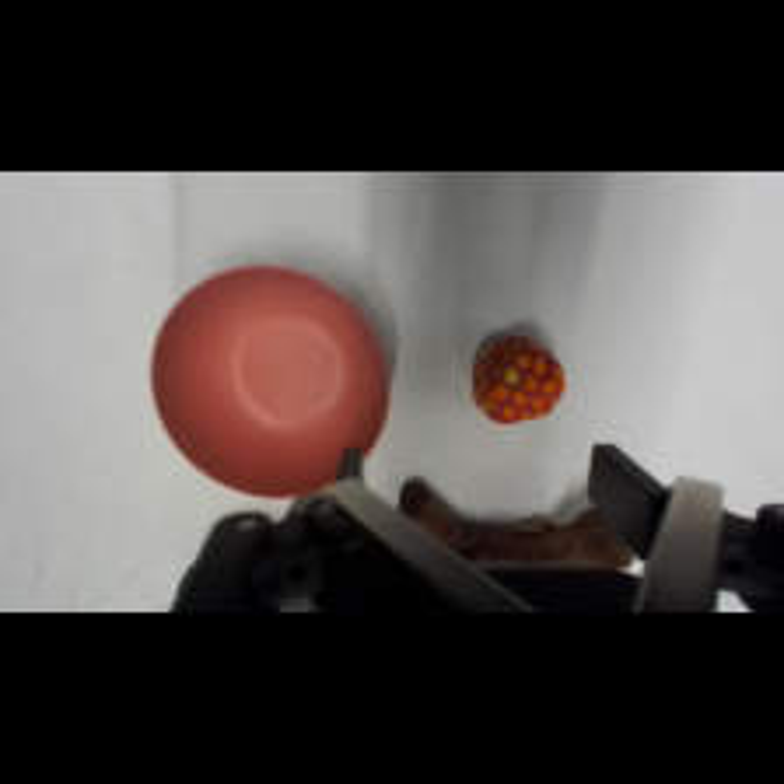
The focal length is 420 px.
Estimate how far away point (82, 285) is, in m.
0.35
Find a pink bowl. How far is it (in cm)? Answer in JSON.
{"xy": [267, 379], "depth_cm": 36.0}
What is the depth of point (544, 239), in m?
0.33
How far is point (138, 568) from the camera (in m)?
0.42
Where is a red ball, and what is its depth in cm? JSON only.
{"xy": [519, 379], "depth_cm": 29.9}
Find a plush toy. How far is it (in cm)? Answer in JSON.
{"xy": [509, 533], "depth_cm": 38.8}
